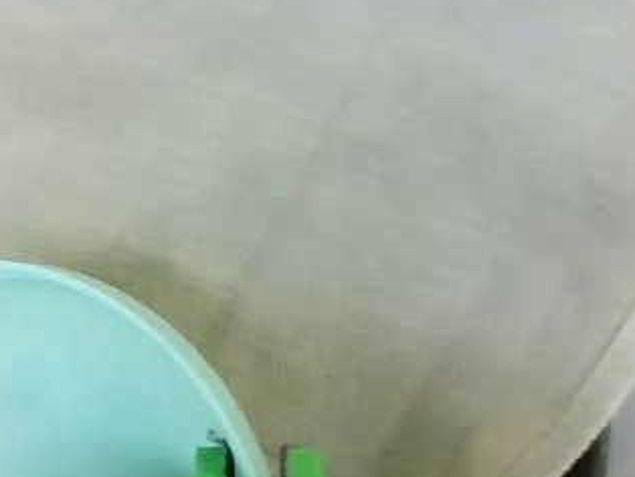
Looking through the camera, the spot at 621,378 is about 0.15 m away.
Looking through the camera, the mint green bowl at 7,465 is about 0.16 m away.
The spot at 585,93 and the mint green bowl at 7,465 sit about 0.16 m from each other.
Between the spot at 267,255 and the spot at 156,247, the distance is 0.03 m.
